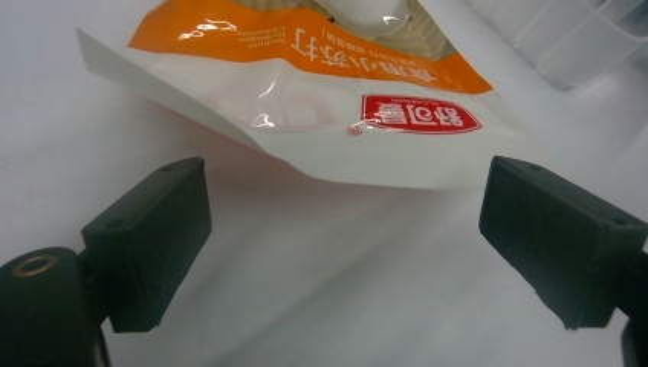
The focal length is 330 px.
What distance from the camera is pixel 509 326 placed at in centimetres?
13.8

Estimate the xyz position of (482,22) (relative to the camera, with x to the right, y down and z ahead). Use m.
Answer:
(0.133, -0.136, 0.277)

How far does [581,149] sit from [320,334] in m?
0.23

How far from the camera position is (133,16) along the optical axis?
0.15 m

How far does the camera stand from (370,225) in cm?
14.0

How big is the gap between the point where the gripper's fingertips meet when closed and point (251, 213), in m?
0.04

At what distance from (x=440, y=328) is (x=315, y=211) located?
0.07 meters

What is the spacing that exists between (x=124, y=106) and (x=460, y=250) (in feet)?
0.51

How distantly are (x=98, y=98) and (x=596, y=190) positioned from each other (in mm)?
277

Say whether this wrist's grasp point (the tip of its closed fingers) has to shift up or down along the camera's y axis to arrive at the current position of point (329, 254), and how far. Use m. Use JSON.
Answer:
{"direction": "down", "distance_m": 0.032}

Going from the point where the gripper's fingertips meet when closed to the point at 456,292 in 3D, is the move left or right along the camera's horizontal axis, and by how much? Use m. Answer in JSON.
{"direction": "right", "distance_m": 0.050}

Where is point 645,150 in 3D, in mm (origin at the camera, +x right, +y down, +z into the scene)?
(258, -27, 264)

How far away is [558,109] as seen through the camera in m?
0.25

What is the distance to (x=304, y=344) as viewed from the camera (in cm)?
10.9

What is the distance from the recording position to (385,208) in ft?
0.48

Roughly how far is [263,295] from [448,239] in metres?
0.09

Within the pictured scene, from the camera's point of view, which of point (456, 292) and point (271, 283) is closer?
point (271, 283)

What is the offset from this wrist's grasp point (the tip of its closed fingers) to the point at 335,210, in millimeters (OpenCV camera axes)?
(0, 16, 30)

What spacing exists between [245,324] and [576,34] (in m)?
0.28

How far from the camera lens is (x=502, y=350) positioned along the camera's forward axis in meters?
0.13

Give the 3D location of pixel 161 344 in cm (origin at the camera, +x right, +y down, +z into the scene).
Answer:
(-4.7, 4.7, 9.6)

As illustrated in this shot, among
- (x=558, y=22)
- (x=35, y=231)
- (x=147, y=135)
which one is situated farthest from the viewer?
(x=558, y=22)

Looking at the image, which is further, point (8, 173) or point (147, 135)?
point (147, 135)

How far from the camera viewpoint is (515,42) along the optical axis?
0.26m

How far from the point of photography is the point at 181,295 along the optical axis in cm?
10.4

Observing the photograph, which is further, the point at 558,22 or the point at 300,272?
the point at 558,22

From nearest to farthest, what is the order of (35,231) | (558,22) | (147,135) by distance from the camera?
1. (35,231)
2. (147,135)
3. (558,22)
